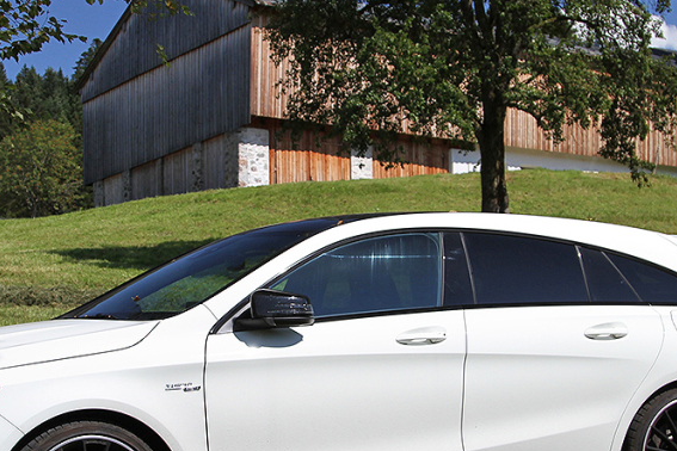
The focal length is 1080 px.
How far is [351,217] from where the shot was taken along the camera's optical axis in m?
5.69

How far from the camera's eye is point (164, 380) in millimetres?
4802

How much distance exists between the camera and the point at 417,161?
4355cm

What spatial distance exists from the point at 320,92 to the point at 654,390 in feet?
68.7

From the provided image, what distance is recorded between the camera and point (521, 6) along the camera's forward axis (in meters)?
22.6

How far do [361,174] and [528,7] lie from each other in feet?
66.3

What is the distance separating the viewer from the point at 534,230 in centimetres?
596

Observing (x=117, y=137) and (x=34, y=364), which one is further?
(x=117, y=137)

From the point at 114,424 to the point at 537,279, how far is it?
240cm

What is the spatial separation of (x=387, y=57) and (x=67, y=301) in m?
8.55

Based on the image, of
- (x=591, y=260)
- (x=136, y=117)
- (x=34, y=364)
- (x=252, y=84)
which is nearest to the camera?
(x=34, y=364)

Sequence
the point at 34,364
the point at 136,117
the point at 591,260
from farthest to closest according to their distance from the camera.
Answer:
the point at 136,117 → the point at 591,260 → the point at 34,364

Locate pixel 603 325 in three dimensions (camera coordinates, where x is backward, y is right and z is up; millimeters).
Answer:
(-5778, 1416, -531)

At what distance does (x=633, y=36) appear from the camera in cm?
2464

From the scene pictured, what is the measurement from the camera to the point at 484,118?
25.5 meters

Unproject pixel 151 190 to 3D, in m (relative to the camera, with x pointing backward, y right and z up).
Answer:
(-48.40, -8.42, 1.59)

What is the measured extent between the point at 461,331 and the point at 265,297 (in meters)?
1.08

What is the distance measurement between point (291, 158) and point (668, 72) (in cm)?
1866

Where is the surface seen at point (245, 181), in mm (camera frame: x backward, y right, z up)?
(-40554, -3503, 1646)

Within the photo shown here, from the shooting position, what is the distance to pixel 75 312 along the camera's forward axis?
5952mm

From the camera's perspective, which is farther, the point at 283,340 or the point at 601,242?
the point at 601,242

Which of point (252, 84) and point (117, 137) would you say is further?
point (117, 137)

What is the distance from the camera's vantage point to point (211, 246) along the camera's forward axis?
5822 millimetres
